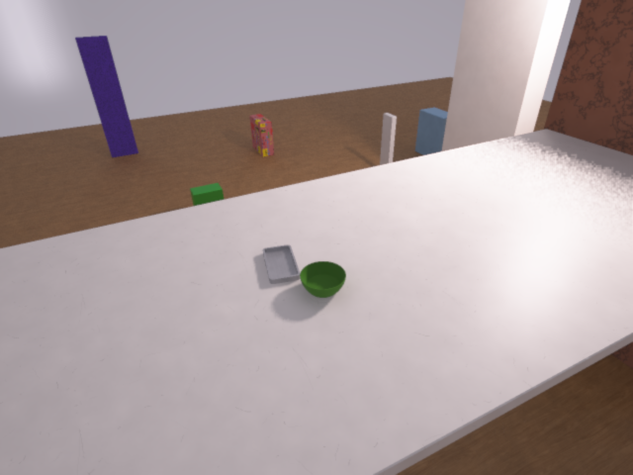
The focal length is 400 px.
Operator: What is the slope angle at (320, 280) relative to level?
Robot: around 0°
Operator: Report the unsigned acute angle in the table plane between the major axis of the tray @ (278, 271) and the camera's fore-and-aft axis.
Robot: around 13°
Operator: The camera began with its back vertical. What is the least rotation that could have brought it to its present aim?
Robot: around 33°
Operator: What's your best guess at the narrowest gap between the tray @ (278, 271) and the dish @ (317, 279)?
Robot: around 1.6 centimeters
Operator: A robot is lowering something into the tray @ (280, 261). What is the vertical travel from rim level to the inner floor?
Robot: around 0.8 centimeters
